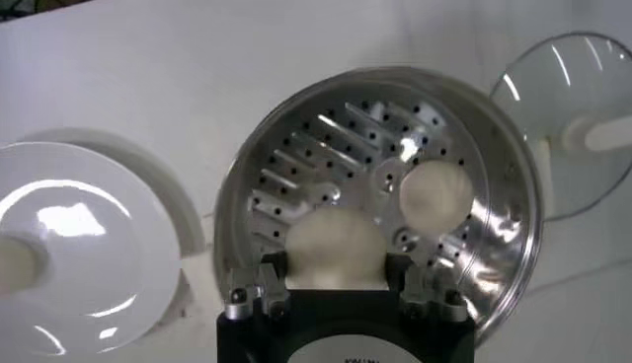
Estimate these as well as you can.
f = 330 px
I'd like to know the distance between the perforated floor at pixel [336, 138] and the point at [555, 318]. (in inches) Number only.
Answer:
22.2
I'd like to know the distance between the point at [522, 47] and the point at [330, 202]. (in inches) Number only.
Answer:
15.4
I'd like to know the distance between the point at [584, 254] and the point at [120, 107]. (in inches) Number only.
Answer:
30.6
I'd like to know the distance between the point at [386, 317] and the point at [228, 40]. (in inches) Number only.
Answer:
16.1
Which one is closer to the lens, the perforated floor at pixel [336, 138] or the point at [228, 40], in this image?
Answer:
perforated floor at pixel [336, 138]
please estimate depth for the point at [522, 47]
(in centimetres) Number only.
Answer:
48.3
